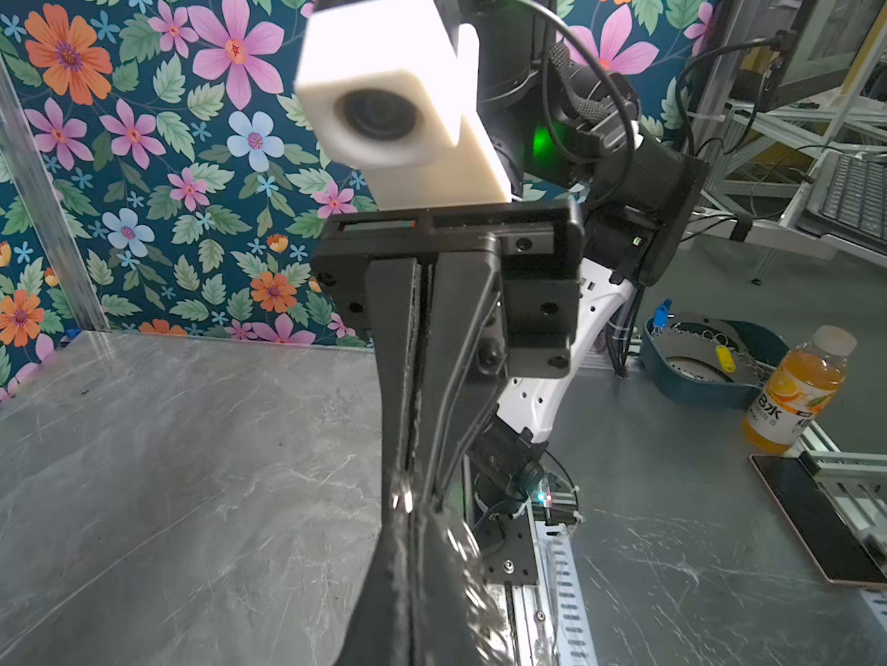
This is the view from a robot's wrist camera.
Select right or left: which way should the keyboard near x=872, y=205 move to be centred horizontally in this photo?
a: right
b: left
b

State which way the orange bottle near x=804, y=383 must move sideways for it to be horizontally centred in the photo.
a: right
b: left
b

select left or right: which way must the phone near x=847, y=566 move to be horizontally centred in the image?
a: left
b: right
a

